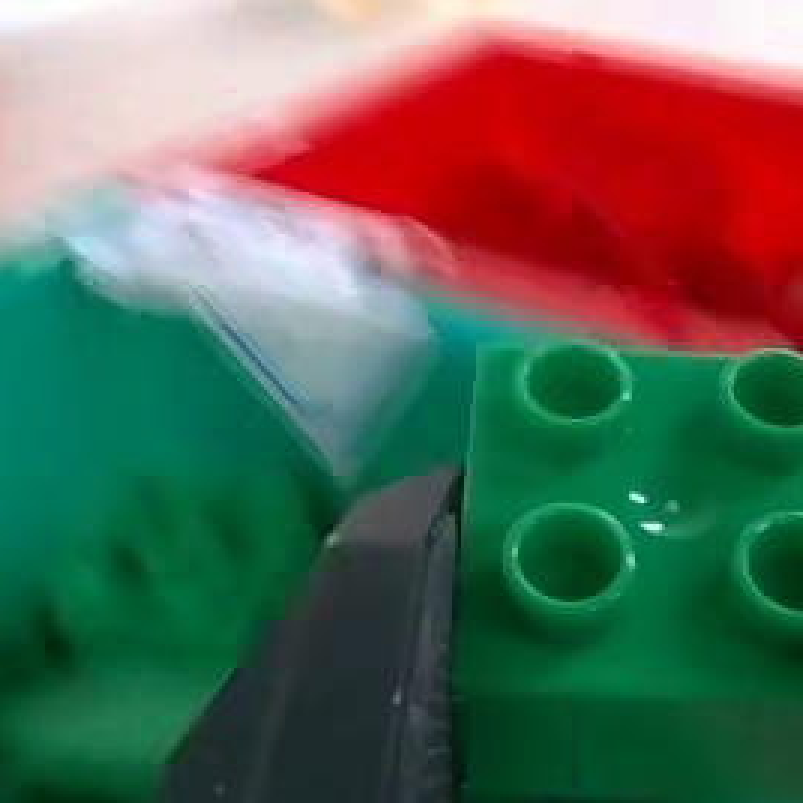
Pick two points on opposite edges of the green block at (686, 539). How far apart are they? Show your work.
True span ≈ 3.7 cm
Edges: (675, 802), (694, 356)
Span in pixels = √((694 - 675)² + (802 - 356)²) = 446 px
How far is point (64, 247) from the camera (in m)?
0.223
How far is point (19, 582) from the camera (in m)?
0.218
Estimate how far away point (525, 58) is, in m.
0.325
